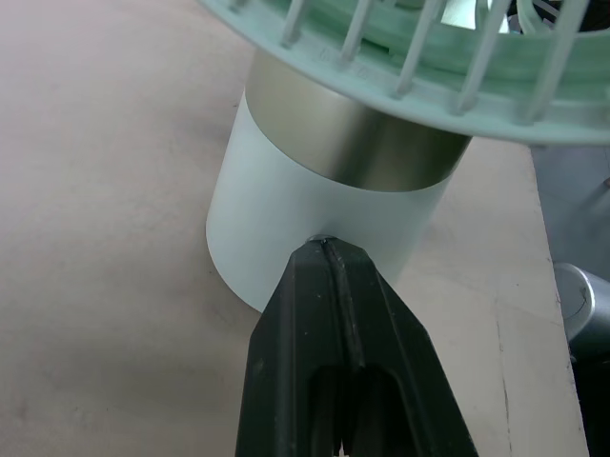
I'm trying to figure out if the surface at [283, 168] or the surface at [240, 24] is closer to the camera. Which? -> The surface at [240, 24].
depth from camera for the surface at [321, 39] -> Roughly 6.3 cm.
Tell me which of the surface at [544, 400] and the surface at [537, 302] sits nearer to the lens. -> The surface at [544, 400].
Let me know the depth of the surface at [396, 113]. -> Roughly 6.0 cm.
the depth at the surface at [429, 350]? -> Roughly 6.2 cm.
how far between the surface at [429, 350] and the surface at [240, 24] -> Roughly 6.2 cm.
